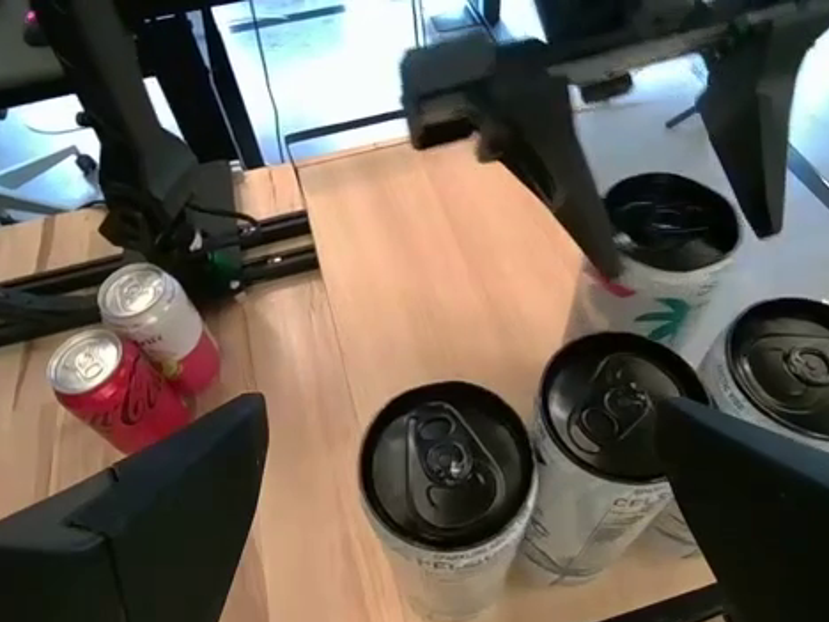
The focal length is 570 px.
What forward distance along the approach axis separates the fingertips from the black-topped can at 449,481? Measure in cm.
Around 4.8 cm

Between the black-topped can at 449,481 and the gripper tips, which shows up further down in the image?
The black-topped can at 449,481

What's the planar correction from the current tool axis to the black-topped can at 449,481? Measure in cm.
Left: 0.3 cm, down: 5.1 cm

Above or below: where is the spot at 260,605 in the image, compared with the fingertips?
Below

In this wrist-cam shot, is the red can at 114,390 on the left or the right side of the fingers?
Left

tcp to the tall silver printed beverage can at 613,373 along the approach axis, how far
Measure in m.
Around 0.076 m

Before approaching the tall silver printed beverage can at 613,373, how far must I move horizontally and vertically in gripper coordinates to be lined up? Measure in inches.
Right: 2.1 in, down: 1.1 in

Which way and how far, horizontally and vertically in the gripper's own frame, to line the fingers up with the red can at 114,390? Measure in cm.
Left: 23.8 cm, down: 14.2 cm

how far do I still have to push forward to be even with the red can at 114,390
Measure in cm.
Around 27.8 cm

